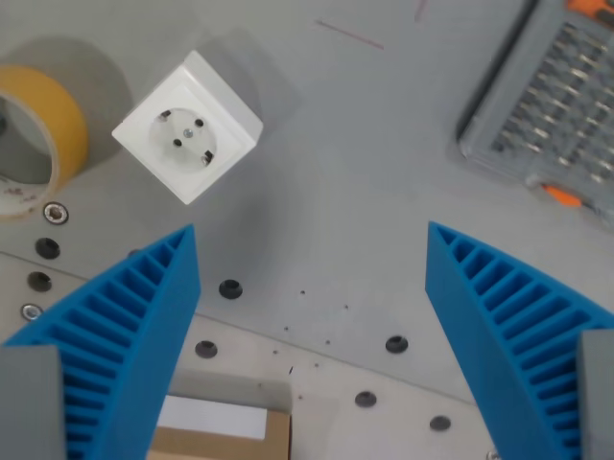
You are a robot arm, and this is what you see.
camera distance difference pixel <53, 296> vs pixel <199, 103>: 0.111 meters.
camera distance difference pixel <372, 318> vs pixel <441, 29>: 0.092 meters.
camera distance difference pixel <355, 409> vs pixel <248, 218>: 0.077 meters.
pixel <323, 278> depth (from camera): 0.438 meters.
